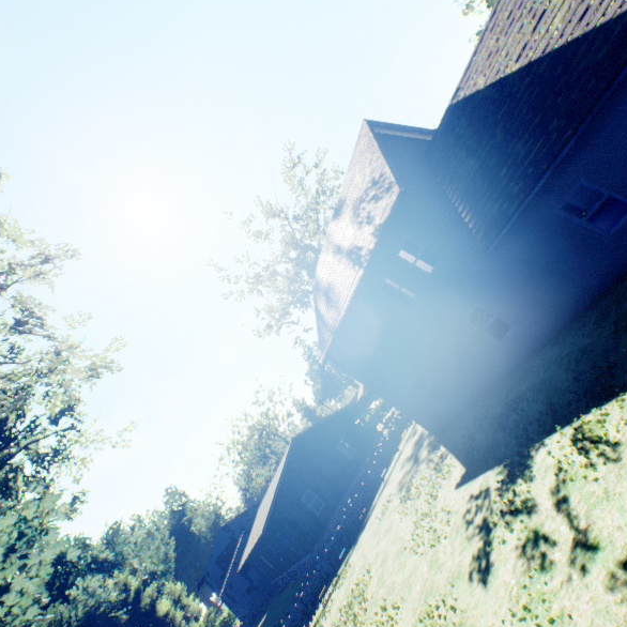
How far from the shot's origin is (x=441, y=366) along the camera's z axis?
50.8ft

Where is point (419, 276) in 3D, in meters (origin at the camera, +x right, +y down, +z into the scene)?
(4.23, -1.50, 13.70)

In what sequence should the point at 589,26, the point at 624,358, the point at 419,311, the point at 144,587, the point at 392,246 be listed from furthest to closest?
the point at 144,587
the point at 419,311
the point at 392,246
the point at 589,26
the point at 624,358

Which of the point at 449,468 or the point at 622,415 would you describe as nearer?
the point at 622,415

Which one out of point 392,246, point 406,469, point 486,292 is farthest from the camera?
point 406,469

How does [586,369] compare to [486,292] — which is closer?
[586,369]

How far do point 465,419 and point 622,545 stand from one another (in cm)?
1022

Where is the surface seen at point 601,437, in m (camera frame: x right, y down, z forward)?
(5.51, 2.35, 6.76)

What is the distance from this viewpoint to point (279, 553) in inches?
1133

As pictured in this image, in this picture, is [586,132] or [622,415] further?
[586,132]

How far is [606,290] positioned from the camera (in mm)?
10432

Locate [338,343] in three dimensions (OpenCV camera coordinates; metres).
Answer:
(1.35, 1.61, 18.58)

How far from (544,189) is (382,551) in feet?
47.4

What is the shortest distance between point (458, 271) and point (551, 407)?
5.41 m

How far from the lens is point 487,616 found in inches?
261

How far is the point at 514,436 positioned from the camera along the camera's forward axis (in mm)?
9877

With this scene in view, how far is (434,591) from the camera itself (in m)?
8.83

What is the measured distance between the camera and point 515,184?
10.5 meters

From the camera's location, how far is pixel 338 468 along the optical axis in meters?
27.8

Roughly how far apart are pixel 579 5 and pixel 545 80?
1.67 meters

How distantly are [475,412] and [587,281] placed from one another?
6.53 m

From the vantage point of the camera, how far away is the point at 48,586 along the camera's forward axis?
45584mm

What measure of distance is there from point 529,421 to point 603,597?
545 cm
